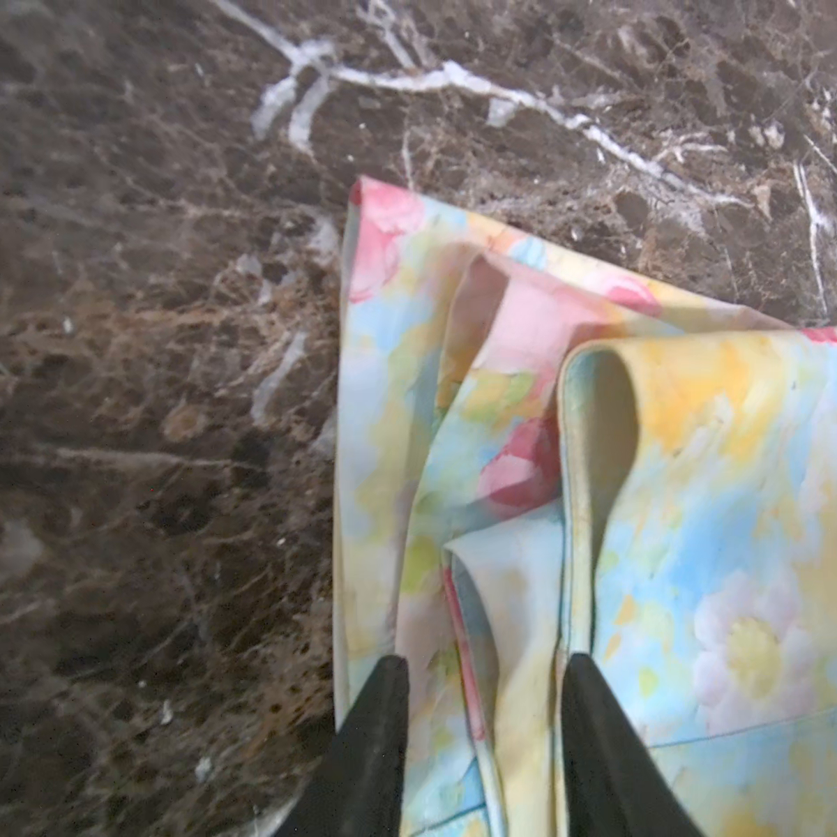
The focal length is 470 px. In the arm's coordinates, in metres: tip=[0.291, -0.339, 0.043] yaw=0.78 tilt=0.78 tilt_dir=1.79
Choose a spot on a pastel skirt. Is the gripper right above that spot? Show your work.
Pastel skirt: at (725, 507)
Where the gripper would land: (448, 659)
Error right in the picture ~ 0.079 m
Error up in the picture ~ 0.033 m
Picture right, in the arm's axes = (cos(yaw), sin(yaw)) = (cos(0.78), sin(0.78)) = (0.711, 0.703)
Picture up, in the arm's axes = (-sin(yaw), cos(yaw)) = (-0.703, 0.711)
Move = error right * picture right + error up * picture up = 0.079 * (0.711, 0.703) + 0.033 * (-0.703, 0.711) = (0.033, 0.079) m
Goal = tip + move = (0.291, -0.339) + (0.033, 0.079) = (0.324, -0.260) m
Distance to move = sqrt(0.033**2 + 0.079**2) = 0.086 m
Lined up (within 0.02 m)? 0.086 >= 0.02, so no
